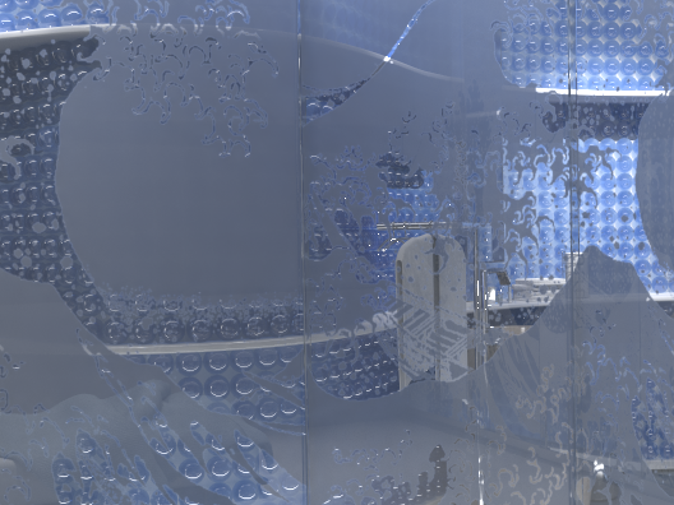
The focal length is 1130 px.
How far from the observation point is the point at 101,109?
3479mm

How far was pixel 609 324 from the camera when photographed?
4185 mm

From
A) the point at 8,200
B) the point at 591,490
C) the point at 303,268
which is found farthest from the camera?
the point at 591,490

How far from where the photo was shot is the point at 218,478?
3.64m

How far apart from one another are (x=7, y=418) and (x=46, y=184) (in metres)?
0.70

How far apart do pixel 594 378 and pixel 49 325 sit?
1.97 m

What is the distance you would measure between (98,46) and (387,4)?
98 cm

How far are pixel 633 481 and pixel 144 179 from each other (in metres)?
2.16

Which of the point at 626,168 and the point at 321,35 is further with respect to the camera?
the point at 626,168

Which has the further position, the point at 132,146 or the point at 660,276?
the point at 660,276

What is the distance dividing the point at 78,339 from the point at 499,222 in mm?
1517

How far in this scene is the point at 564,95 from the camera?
4.13 metres

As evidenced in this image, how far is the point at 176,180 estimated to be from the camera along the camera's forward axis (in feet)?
11.7

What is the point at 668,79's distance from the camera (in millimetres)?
4287

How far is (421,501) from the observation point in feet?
12.8

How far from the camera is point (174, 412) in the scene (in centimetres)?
358

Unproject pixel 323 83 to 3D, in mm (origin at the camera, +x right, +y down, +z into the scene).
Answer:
(-43, -557, 3744)

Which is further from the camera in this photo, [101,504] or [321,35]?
[321,35]

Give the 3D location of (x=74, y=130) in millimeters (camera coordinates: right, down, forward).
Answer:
(-785, -365, 3448)

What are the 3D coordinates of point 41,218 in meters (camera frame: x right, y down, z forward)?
(-0.87, -0.10, 3.41)

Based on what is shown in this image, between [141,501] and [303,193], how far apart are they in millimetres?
1102

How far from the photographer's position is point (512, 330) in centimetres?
404

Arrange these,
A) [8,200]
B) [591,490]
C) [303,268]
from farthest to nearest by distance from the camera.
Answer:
1. [591,490]
2. [303,268]
3. [8,200]
